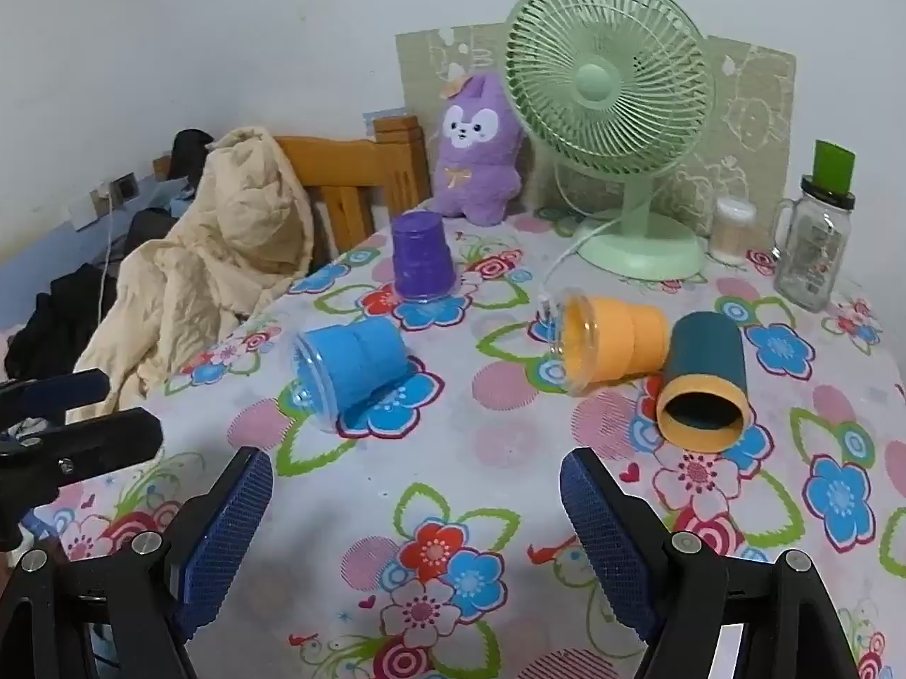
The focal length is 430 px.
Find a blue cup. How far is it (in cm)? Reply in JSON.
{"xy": [342, 363], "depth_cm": 29.6}
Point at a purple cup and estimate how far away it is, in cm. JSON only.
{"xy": [424, 271], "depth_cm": 42.8}
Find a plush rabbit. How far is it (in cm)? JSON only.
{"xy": [475, 176], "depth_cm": 55.5}
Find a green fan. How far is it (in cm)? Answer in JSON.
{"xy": [608, 74], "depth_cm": 29.6}
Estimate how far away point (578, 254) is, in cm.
49.2
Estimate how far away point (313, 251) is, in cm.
92.2
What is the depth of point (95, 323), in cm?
85.3
